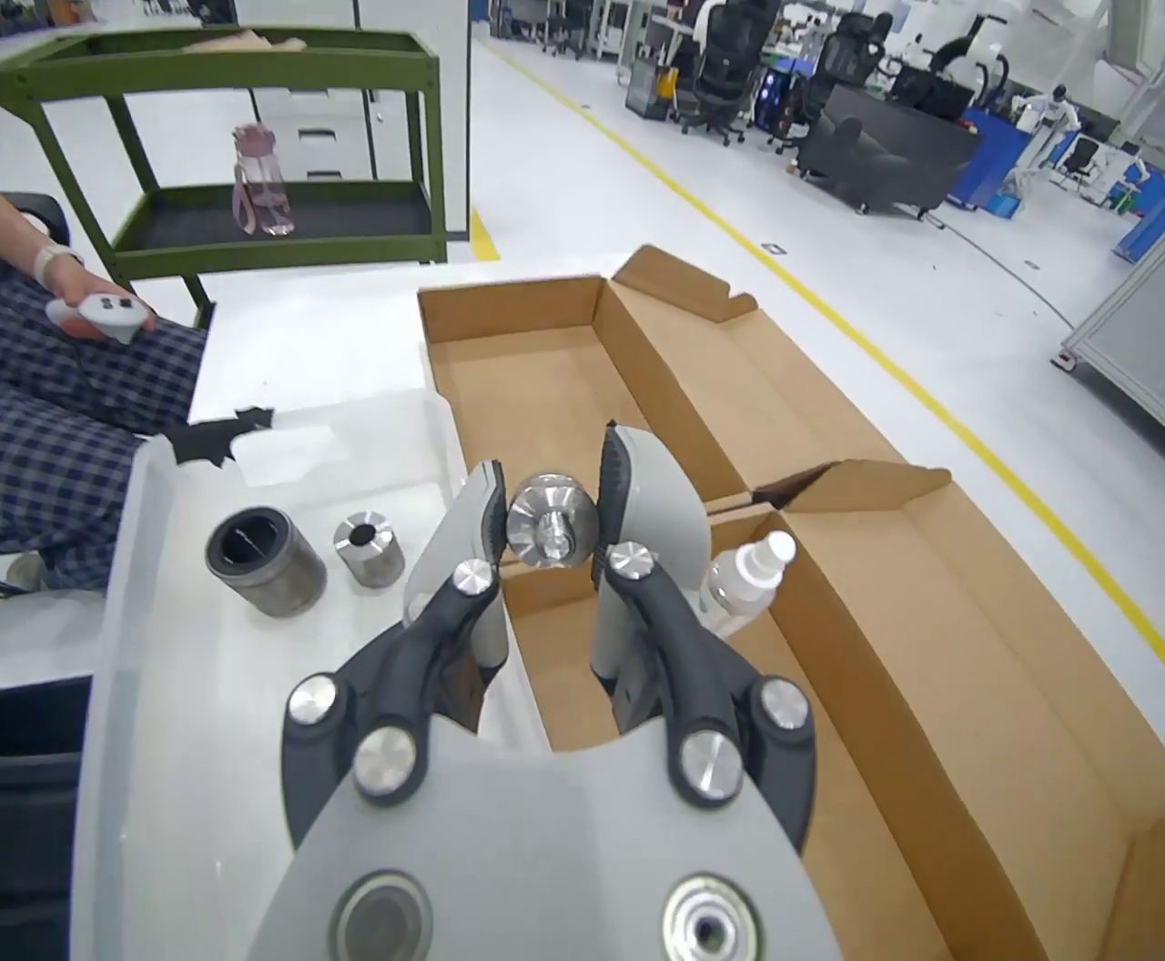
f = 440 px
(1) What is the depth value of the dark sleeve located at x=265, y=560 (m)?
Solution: approximately 0.261 m
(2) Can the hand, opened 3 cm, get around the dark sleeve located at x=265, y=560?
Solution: no
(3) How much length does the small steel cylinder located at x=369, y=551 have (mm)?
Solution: approximately 62 mm
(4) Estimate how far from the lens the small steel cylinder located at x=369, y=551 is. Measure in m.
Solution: approximately 0.294 m
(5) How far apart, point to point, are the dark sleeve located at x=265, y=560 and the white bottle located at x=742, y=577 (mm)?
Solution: approximately 279 mm
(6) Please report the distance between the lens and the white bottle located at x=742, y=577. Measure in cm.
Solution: approximately 23.5 cm
